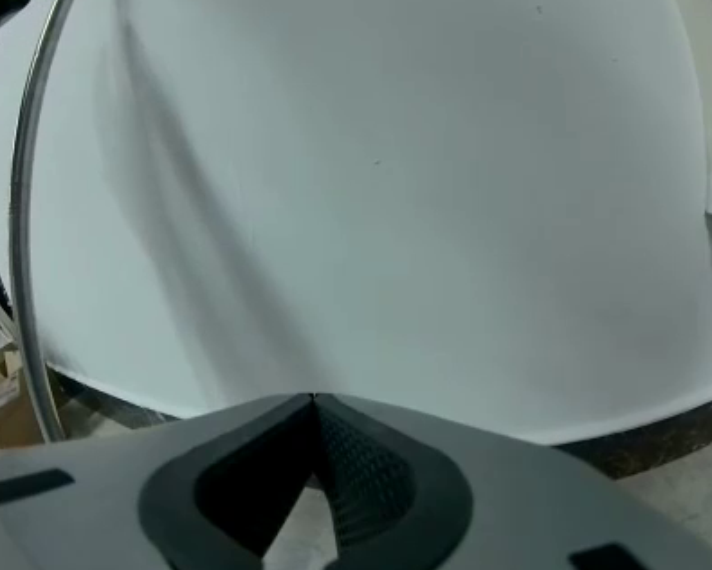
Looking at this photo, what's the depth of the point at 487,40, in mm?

About 102 millimeters

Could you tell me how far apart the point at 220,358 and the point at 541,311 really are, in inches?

About 10.7 inches

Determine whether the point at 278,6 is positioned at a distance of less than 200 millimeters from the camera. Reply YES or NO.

YES

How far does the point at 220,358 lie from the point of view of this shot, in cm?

About 24.6 centimeters

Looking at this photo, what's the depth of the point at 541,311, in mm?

About 166 millimeters

